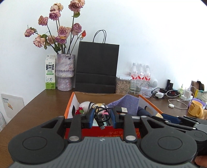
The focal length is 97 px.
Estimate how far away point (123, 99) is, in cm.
37.4
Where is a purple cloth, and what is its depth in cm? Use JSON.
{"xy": [127, 102], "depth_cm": 37.3}
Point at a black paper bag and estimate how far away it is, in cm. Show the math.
Location: (97, 68)
Endpoints: (76, 66), (116, 69)
Size in the image = sqrt((116 - 76)^2 + (69 - 66)^2) = 40 px
Real size: about 25.4 cm
Depth = focal length * real size / size in the image = 97 * 25.4 / 40 = 61.6 cm
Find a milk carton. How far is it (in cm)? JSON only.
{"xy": [50, 73], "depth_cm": 58.5}
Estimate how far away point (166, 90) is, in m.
0.749
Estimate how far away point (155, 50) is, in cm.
70.4
